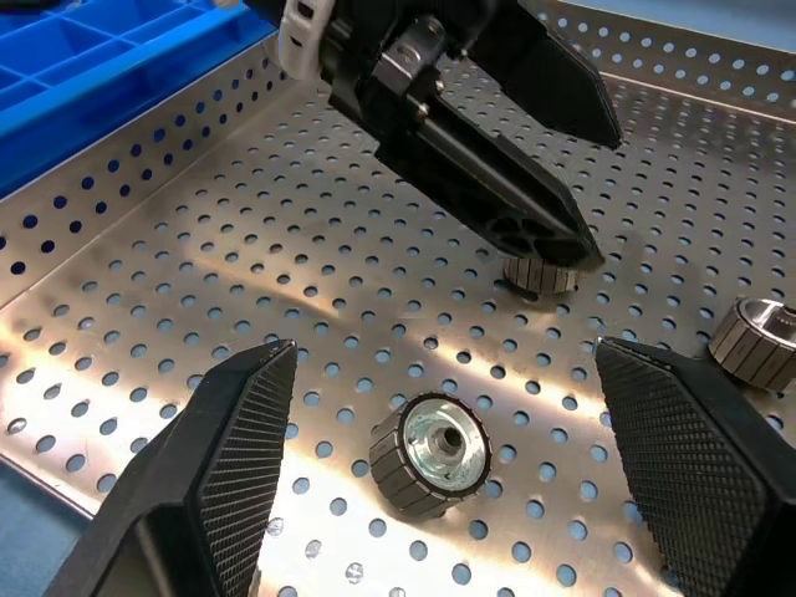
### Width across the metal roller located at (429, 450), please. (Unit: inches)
Approx. 1.6 in.

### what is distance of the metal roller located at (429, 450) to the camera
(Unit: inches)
Approx. 6.2 in.

